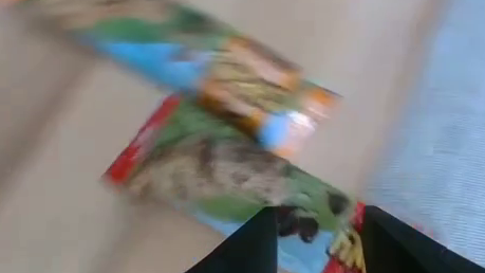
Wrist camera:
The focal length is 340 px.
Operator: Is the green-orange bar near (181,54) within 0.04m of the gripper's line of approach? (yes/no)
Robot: no
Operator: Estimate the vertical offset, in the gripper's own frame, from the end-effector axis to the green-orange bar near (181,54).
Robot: The TCP, moving up or down in the gripper frame to center on the green-orange bar near (181,54), needs to go 0.047m up.
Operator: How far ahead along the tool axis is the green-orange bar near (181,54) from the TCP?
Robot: In the gripper's forward direction, the gap from the tips to the green-orange bar near (181,54) measures 0.052m.
